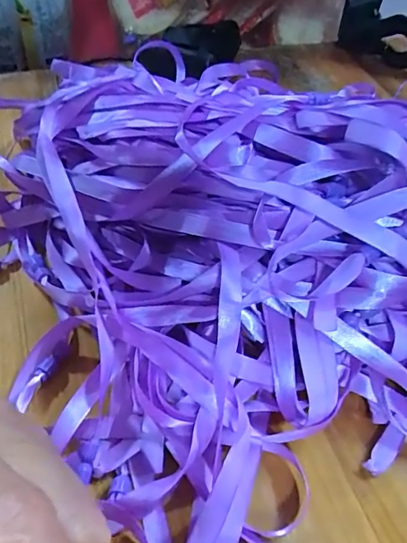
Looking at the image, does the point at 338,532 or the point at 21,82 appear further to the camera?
the point at 21,82

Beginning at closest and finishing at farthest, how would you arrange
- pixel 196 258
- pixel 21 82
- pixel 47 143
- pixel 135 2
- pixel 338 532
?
pixel 338 532, pixel 196 258, pixel 47 143, pixel 21 82, pixel 135 2

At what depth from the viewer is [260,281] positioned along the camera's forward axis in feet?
0.728

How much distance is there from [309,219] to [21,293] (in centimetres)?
16.9

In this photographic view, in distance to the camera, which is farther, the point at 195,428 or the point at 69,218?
the point at 69,218

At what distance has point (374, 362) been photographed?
0.699ft

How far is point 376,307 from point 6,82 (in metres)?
0.370

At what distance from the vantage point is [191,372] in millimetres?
207

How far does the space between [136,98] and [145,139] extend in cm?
3.2

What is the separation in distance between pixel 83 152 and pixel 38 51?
0.264 meters

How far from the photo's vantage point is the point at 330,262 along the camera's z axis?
0.219 meters

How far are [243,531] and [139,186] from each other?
0.542ft

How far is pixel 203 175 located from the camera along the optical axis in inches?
9.24

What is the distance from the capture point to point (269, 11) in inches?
18.93

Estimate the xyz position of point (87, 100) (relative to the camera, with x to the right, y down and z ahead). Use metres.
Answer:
(-0.069, -0.102, 0.283)

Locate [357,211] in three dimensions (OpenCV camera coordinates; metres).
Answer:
(0.067, -0.026, 0.202)

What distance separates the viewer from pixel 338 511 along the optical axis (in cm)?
19.8

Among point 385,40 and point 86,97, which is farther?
point 385,40

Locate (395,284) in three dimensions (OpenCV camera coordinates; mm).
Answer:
(85, 6, 205)

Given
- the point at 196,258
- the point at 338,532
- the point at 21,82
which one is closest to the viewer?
the point at 338,532

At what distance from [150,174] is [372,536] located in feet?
0.637

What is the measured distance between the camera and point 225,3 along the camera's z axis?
0.429m

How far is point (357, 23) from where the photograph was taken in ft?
1.565
